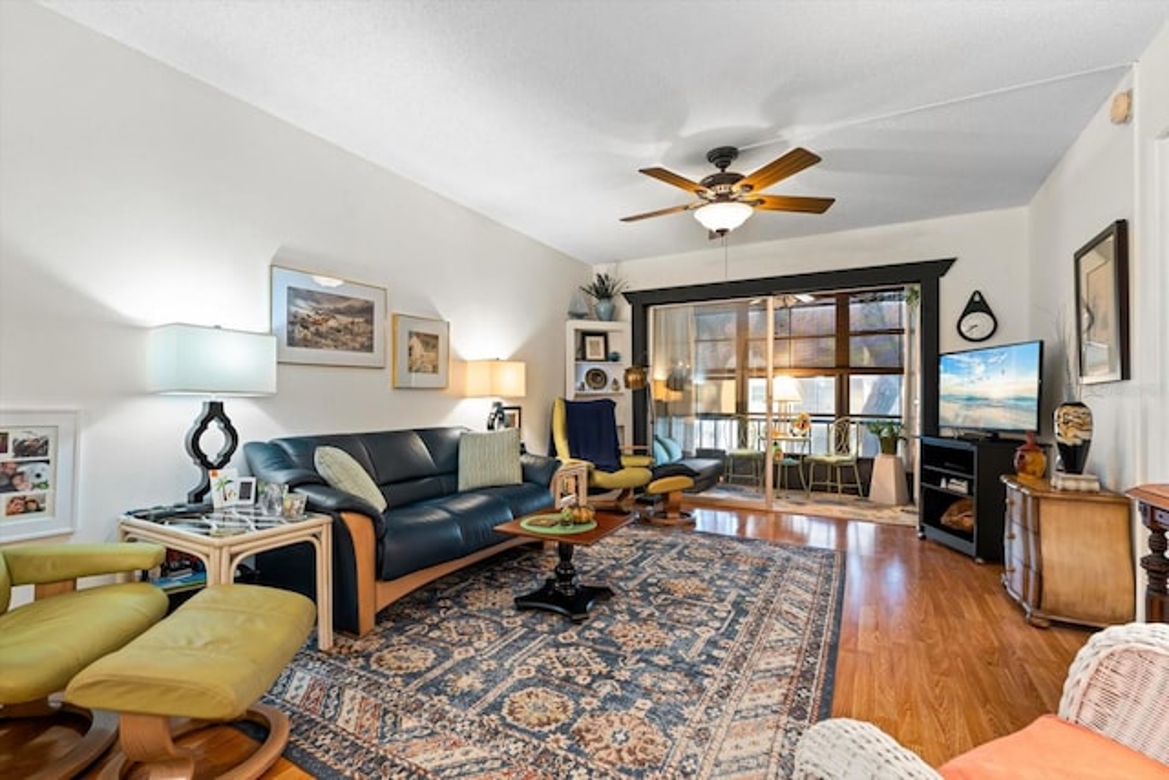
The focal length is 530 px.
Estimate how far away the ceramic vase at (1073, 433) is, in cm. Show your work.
Edges: (1075, 400), (1075, 474)
Physical span ≈ 39.6 cm
Apparent span = 474 - 400 = 74 px
Distance from the camera = focal length * physical span / apparent span = 530 * 39.6 / 74 = 283.6 cm
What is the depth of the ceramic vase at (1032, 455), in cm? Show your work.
Edges: (1031, 432), (1031, 478)
Physical span ≈ 27.7 cm
Apparent span = 478 - 432 = 46 px
Distance from the camera = focal length * physical span / apparent span = 530 * 27.7 / 46 = 319.2 cm
